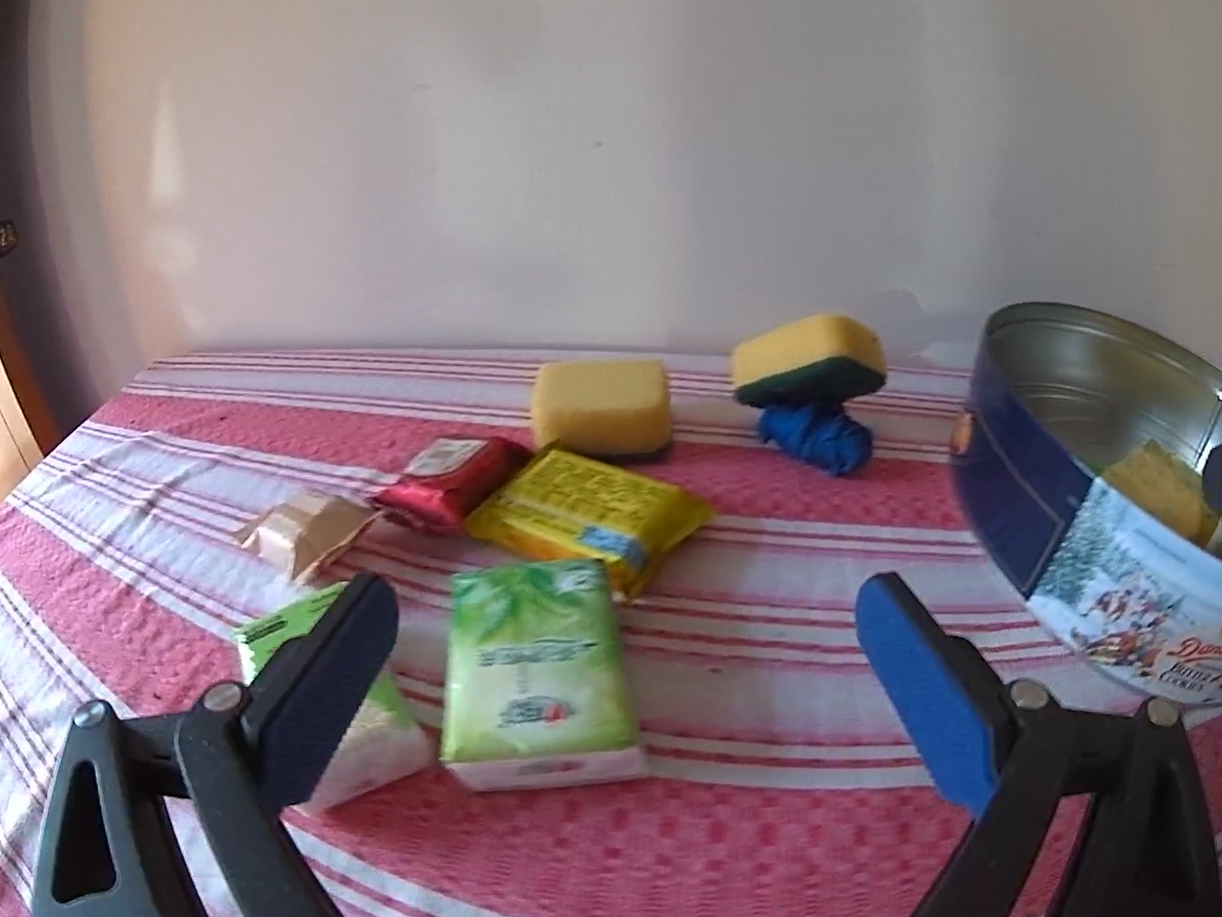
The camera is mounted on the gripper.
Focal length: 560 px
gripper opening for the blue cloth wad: 3 cm.
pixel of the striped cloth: (732, 843)
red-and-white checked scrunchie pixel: Red-and-white checked scrunchie not visible.
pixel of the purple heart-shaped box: Not found.
